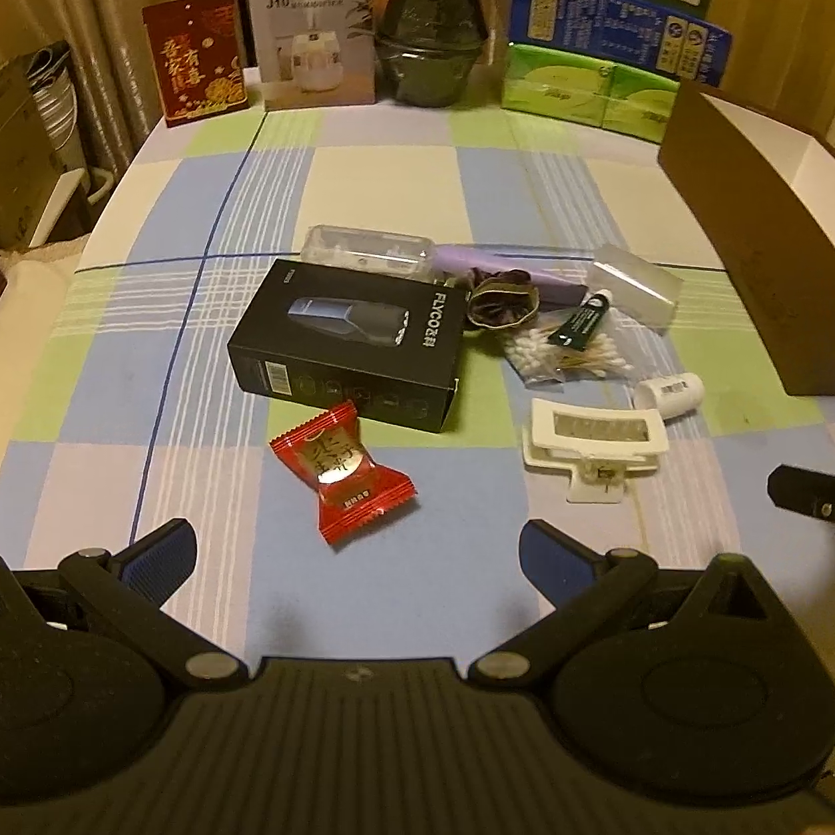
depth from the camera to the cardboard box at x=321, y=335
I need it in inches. 10.9 in.
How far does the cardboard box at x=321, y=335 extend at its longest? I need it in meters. 0.128 m.
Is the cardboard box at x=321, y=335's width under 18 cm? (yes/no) Yes.
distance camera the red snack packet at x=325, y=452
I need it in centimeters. 25.4 cm.
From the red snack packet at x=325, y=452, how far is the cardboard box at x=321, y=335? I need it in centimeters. 6.7 cm.
